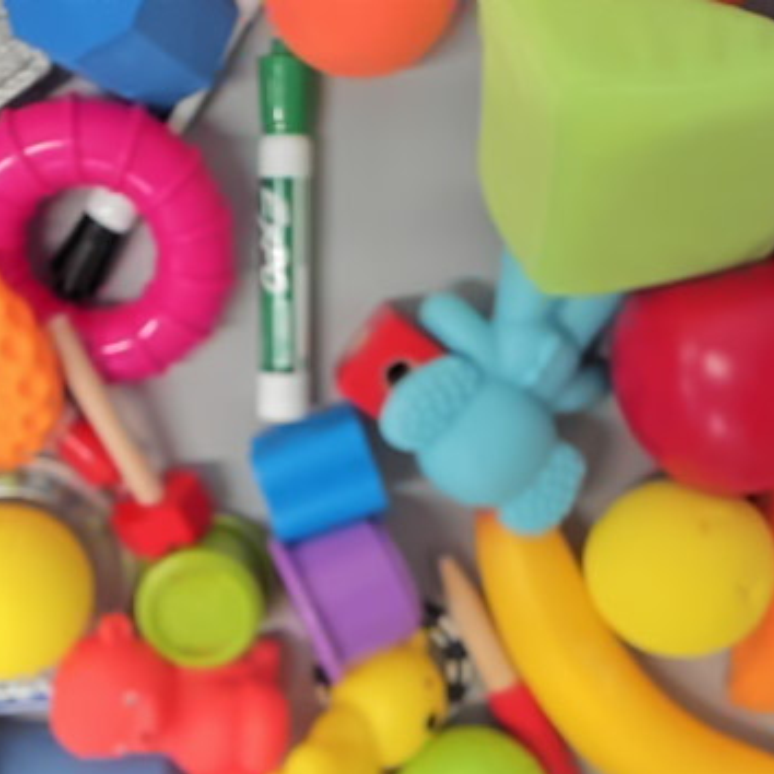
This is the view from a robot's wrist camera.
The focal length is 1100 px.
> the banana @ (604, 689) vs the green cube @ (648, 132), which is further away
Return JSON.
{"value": "banana"}
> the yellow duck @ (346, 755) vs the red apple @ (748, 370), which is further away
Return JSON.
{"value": "yellow duck"}
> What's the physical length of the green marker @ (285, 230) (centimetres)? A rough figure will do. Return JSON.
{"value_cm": 12}
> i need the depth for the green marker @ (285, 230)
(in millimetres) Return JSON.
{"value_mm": 368}
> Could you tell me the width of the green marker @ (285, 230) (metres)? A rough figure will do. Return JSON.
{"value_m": 0.02}
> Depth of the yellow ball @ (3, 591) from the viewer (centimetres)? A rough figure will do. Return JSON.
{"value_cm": 37}
